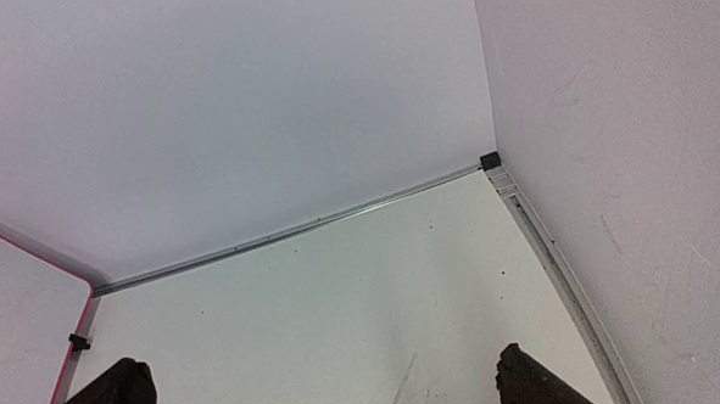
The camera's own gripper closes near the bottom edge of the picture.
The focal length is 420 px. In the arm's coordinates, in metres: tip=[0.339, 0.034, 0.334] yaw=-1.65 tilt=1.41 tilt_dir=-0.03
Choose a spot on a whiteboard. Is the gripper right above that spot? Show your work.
Whiteboard: at (345, 343)
Going straight down, the gripper lands: below the image
Offset right in the image ≈ -0.094 m
Offset up in the image ≈ 0.219 m
Image right, in the arm's axes = (cos(yaw), sin(yaw)) = (cos(-1.65), sin(-1.65)) = (-0.079, -0.997)
Image up, in the arm's axes = (-sin(yaw), cos(yaw)) = (0.997, -0.079)
Move = offset right × image right + offset up × image up = -0.094 × (-0.079, -0.997) + 0.219 × (0.997, -0.079) = (0.226, 0.076) m
Goal = tip + move = (0.339, 0.034) + (0.226, 0.076) = (0.565, 0.110) m
Distance to move = √(0.226² + 0.076²) = 0.238 m
Lined up (within 0.02 m)? 0.238 ≥ 0.02, so no
